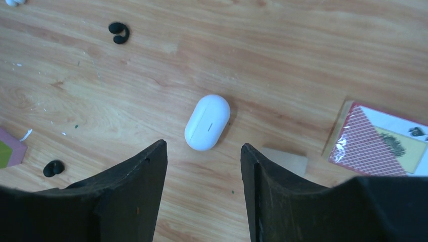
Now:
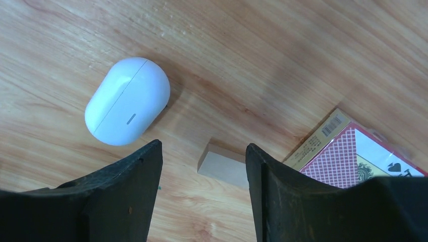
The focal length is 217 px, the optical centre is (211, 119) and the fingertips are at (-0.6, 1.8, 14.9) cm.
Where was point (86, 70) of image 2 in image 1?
[184, 111]
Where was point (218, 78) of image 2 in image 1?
[257, 98]
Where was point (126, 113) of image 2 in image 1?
[207, 125]
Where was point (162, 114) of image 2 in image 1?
[227, 128]
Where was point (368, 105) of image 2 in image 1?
[367, 92]
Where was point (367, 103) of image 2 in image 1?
[366, 91]
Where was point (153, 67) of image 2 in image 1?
[219, 97]
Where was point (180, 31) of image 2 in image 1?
[231, 78]
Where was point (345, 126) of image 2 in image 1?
[351, 105]
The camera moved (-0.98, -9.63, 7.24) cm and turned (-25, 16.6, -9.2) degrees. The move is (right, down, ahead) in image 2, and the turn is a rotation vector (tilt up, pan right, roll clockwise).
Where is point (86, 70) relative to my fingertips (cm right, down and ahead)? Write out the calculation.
Same point in image 1: (184, 111)
Lens distortion: small
Without the rotation = (184, 111) rotated by (25, -16.6, 9.2) degrees = (117, -10)
Parallax in y = -10 - 70 = -80 px
Pixels from centre = -10 - 119 = -129 px
Depth = (focal length * move down - pixels from centre * move ahead) / parallax = (217 * (-9.63) - (-129) * 7.24) / (-80) = (-2089.71 - (-933.96)) / (-80) = -1155.75 / (-80) = 14.4 cm
Right of the camera = (x - centre x) * depth / focal length = (86 - 211) * 14.4 / 217 = -8.3 cm
Down from the camera = (y - centre y) * depth / focal length = (70 - 119) * 14.4 / 217 = -3.3 cm
From the fingertips = (right, down, depth) - fingertips = (-8.3, -3.3, 14.4) - (-0.6, 1.8, 14.9) = (-7.7, -5.1, -0.5) cm
Would the fingertips close on that exact spot? no
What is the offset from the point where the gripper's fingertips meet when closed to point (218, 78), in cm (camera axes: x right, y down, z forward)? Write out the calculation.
Same point in image 1: (257, 98)
Lens distortion: small
Without the rotation = (257, 98) rotated by (25, -16.6, 9.2) degrees = (206, -4)
Parallax in y = -4 - 78 = -82 px
Pixels from centre = -4 - 119 = -123 px
Depth = (focal length * move down - pixels from centre * move ahead) / parallax = (217 * (-9.63) - (-123) * 7.24) / (-82) = (-2089.71 - (-890.52)) / (-82) = -1199.19 / (-82) = 14.6 cm
Right of the camera = (x - centre x) * depth / focal length = (218 - 211) * 14.6 / 217 = 0.5 cm
Down from the camera = (y - centre y) * depth / focal length = (78 - 119) * 14.6 / 217 = -2.8 cm
From the fingertips = (right, down, depth) - fingertips = (0.5, -2.8, 14.6) - (-0.6, 1.8, 14.9) = (1.1, -4.6, -0.3) cm
Would the fingertips close on that exact spot? no
